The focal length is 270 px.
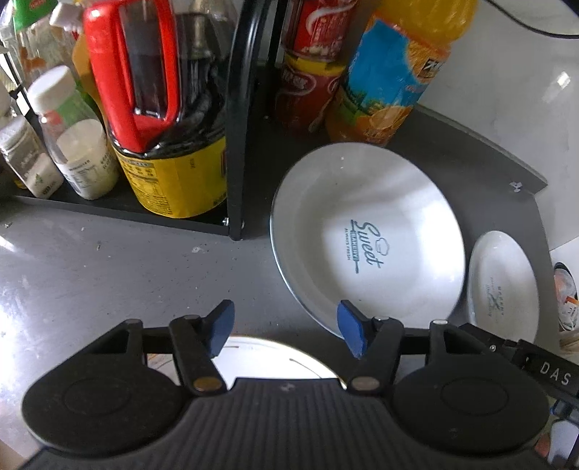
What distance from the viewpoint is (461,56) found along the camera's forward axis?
0.212m

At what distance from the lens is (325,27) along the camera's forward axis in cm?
17.5

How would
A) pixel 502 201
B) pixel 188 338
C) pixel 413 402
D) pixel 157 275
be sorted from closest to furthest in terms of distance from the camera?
pixel 413 402
pixel 188 338
pixel 157 275
pixel 502 201

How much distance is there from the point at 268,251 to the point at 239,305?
5.4cm

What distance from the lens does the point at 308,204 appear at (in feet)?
0.796

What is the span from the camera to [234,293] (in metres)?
0.217

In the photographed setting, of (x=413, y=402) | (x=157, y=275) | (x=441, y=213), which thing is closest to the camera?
(x=413, y=402)

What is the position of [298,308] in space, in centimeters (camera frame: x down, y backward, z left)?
(5.7, -22.2, -1.0)

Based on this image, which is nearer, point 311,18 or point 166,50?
point 166,50

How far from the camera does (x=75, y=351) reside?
16.7 centimetres

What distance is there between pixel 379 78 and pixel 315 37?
0.067 metres

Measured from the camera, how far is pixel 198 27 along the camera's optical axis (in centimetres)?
9.5

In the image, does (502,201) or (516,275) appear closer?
(516,275)

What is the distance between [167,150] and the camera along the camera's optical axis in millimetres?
138

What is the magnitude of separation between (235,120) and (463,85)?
0.326m

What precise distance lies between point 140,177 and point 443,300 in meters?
0.270

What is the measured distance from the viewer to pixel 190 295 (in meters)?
0.209

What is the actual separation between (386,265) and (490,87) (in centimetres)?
28.9

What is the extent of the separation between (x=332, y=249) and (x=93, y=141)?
0.766ft

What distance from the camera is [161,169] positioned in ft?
0.479

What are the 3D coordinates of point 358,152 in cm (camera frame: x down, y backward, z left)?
(-9.0, -25.6, -7.3)

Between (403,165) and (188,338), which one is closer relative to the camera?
(188,338)

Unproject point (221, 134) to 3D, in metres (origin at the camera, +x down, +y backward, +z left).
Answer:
(-0.064, -0.148, 0.038)
